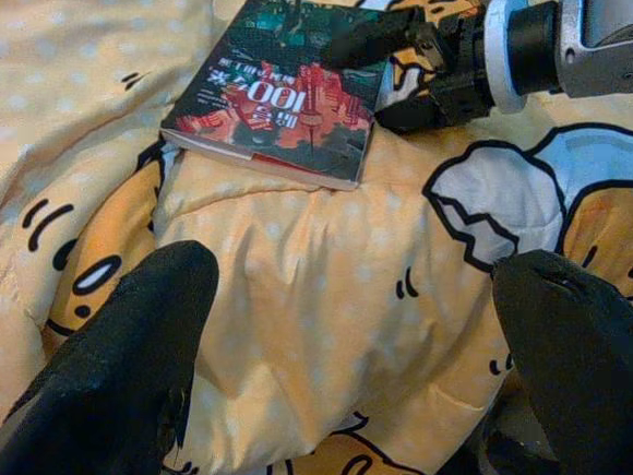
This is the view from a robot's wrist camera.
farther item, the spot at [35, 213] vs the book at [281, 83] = book at [281, 83]
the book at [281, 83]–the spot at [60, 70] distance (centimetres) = 15
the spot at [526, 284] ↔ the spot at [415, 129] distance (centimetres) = 24
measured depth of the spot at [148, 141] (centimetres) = 29
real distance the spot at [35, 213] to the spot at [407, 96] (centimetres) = 25
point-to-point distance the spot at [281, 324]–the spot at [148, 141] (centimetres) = 15
